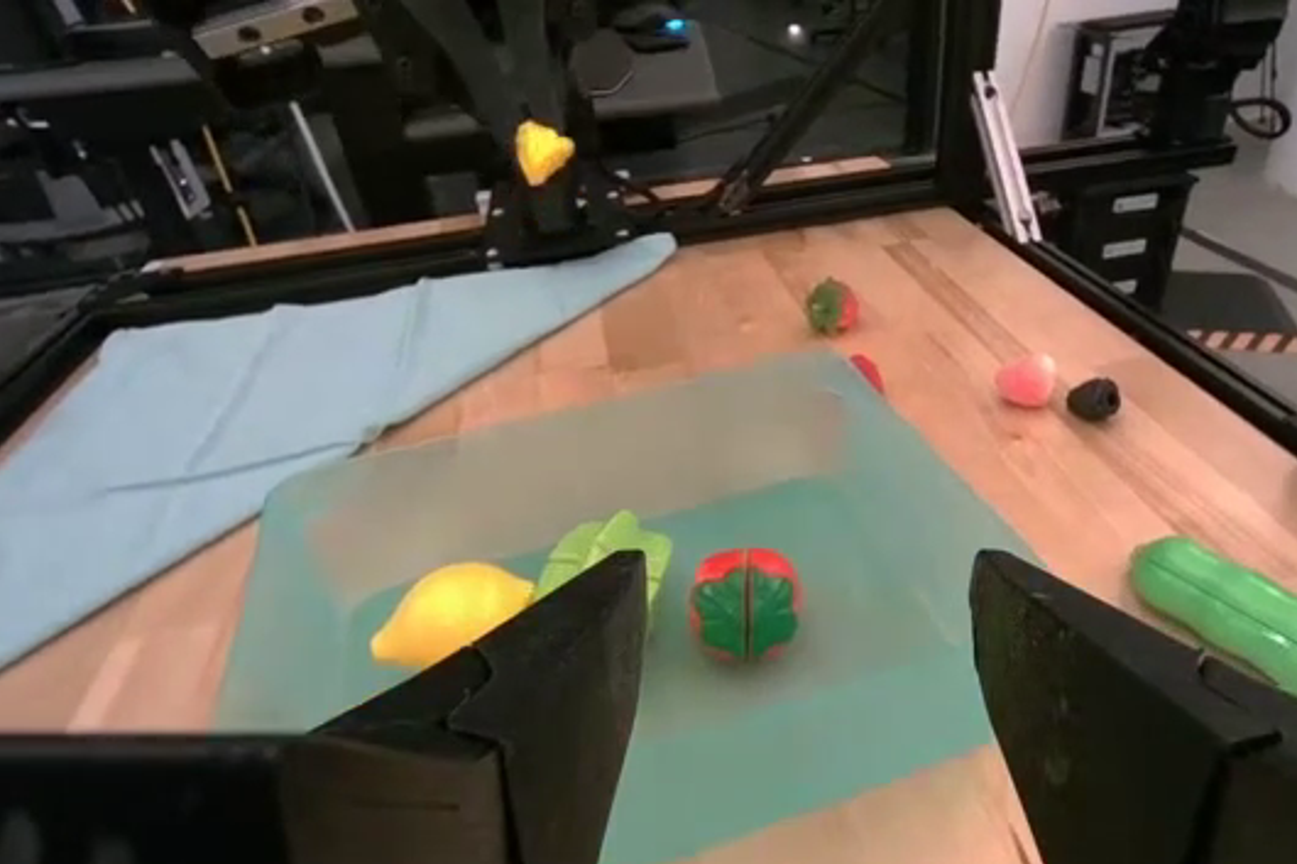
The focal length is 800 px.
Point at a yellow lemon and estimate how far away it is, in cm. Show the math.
Pixel: (466, 598)
Endpoints: (373, 651), (510, 574)
Span in pixels = √((510 - 373)² + (651 - 574)²) = 157 px
Real span ≈ 5.7 cm
Depth = focal length · real span / span in pixels = 800 · 5.7 / 157 = 29.0 cm
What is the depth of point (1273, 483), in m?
0.374
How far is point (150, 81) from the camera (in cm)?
84.4
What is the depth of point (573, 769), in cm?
7.5
